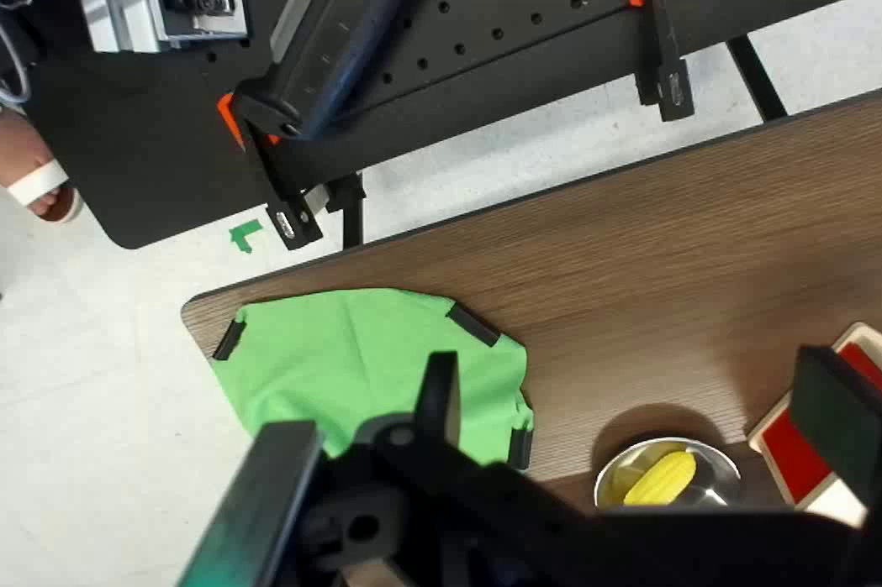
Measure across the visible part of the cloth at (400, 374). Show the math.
True size ≈ 28.6 cm
Edges: (212, 366), (522, 380)
Size in the image = √((522 − 212)² + (380 − 366)²) = 310 px
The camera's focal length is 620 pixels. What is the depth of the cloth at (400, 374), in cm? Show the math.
Distance from the camera = focal length × true size ÷ size in the image = 620 × 28.6 ÷ 310 = 57.2 cm
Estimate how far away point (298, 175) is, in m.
0.45
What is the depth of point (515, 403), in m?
0.56
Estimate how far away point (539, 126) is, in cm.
115.0
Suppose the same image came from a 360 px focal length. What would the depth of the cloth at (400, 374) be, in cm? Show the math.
Distance from the camera = focal length × true size ÷ size in the image = 360 × 28.6 ÷ 310 = 33.2 cm
